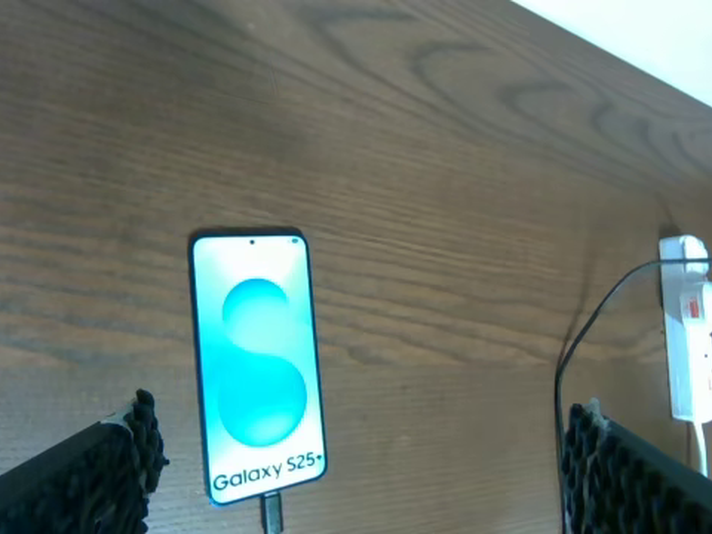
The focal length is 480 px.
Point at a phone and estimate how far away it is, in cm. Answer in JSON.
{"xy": [249, 261], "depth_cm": 29.8}
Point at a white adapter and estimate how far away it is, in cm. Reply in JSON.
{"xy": [700, 310], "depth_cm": 50.0}
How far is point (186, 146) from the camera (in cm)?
29.4
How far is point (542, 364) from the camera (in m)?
0.433
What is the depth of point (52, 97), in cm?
26.0
